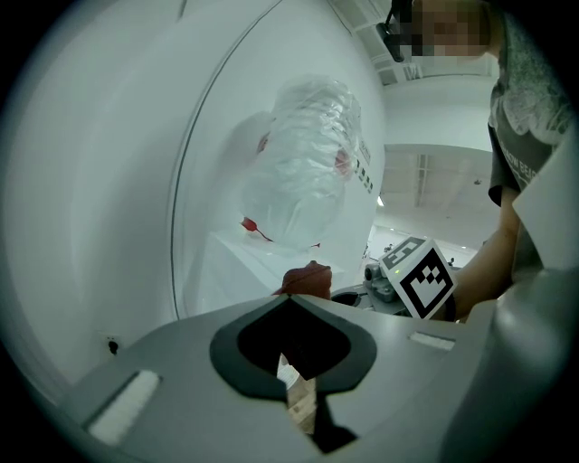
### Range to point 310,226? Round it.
10 in.

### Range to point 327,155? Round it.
9 in.

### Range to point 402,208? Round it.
175 in.

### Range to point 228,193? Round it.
14 in.

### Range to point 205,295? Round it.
12 in.

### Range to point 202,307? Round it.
12 in.

